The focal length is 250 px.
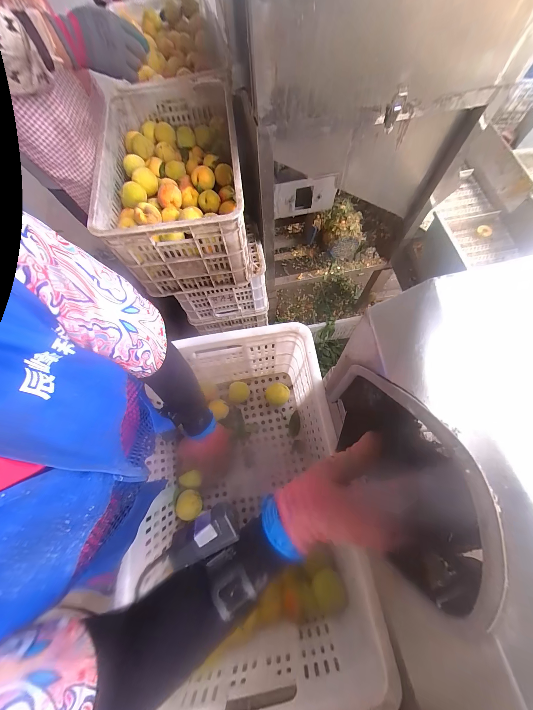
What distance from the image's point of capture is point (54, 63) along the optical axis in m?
0.49

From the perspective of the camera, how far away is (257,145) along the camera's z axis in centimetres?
57.3

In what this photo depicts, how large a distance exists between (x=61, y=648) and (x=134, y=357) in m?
0.24

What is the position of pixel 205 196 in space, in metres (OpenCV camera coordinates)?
(-0.167, -0.435, 0.690)

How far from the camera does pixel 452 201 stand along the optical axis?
1.20 m

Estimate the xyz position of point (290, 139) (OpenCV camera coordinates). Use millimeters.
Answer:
(61, -543, 637)

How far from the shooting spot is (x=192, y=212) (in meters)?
0.62

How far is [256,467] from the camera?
2.045 ft

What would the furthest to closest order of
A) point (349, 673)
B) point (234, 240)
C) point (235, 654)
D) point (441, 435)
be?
point (234, 240)
point (235, 654)
point (349, 673)
point (441, 435)

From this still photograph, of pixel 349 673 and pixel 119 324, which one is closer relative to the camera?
pixel 119 324

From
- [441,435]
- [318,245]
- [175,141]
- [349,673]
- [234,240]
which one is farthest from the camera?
[318,245]

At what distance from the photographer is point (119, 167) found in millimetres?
709

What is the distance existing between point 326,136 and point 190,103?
445mm

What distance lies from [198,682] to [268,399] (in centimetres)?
48.9

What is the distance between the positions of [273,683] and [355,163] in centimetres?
111.0

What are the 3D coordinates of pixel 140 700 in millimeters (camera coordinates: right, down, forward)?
(-109, 300, 219)

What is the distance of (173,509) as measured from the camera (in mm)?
543

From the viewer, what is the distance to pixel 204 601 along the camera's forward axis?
25.9 centimetres

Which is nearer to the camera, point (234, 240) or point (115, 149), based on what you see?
point (234, 240)

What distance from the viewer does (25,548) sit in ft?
0.56

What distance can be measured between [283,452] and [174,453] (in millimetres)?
261

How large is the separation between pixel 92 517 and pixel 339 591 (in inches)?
19.31

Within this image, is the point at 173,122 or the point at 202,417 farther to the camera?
the point at 173,122
